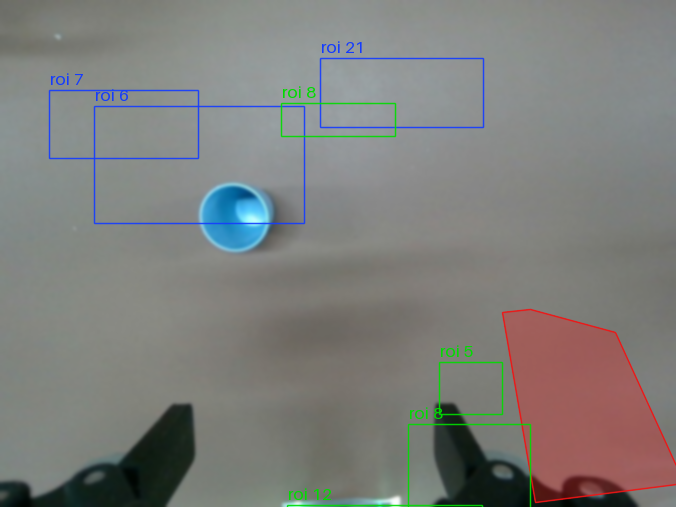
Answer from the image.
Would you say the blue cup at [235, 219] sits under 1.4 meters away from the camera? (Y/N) Y
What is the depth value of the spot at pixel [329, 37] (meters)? 0.525 meters
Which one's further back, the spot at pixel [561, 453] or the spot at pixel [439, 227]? the spot at pixel [561, 453]
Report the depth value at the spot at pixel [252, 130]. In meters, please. 0.551 meters
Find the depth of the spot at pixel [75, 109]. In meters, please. 0.543 meters
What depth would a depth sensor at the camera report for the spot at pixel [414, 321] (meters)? 0.616 meters
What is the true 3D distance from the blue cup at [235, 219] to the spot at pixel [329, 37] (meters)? 0.268 meters
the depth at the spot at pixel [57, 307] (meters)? 0.607 meters
